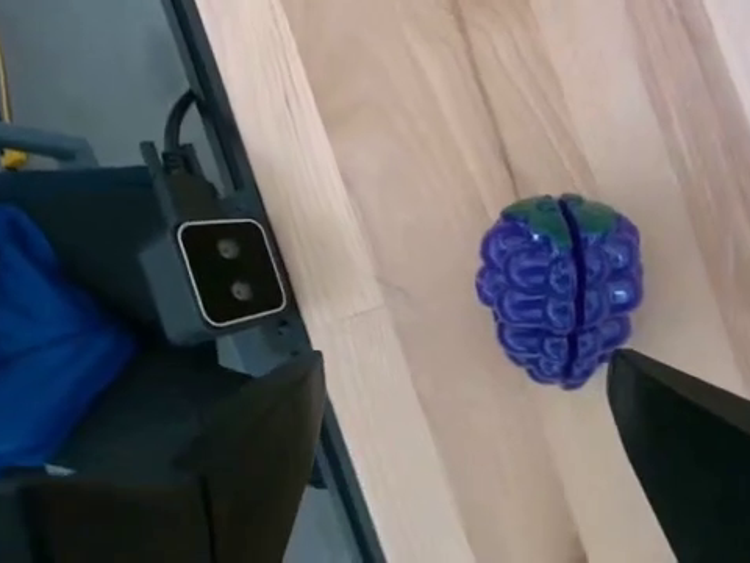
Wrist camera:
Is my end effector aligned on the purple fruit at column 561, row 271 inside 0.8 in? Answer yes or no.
No
